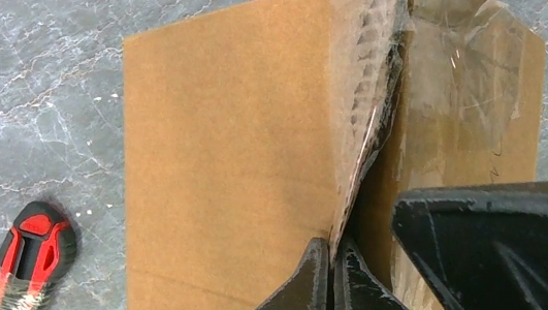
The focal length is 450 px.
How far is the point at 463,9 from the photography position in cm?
12.4

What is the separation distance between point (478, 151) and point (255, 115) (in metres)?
0.077

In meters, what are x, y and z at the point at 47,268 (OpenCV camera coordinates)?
(-0.139, 0.071, 0.293)

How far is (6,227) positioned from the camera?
0.312 metres

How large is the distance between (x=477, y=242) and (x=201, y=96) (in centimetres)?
13.0

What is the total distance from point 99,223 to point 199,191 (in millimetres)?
152

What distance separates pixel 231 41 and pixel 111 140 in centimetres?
16.6

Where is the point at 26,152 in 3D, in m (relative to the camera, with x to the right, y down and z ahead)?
(-0.157, -0.001, 0.311)

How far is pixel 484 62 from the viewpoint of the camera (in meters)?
0.138

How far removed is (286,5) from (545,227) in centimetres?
11.0

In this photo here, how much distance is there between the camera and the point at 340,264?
0.372 feet

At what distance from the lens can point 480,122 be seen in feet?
0.456

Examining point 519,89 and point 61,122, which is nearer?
point 519,89

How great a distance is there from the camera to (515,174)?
16.4 centimetres

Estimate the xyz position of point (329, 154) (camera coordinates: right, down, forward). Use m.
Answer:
(0.017, 0.000, 0.136)

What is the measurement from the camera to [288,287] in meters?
0.099

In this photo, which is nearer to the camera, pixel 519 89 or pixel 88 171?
pixel 519 89

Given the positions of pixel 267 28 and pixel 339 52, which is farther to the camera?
pixel 267 28

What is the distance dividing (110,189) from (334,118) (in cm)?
21.8

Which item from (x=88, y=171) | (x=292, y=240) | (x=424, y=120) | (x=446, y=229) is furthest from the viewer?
(x=88, y=171)

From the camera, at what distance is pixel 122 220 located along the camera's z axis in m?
0.309

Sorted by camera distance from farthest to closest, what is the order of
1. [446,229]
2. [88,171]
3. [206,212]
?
[88,171] > [206,212] > [446,229]

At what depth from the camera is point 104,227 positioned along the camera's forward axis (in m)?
0.309
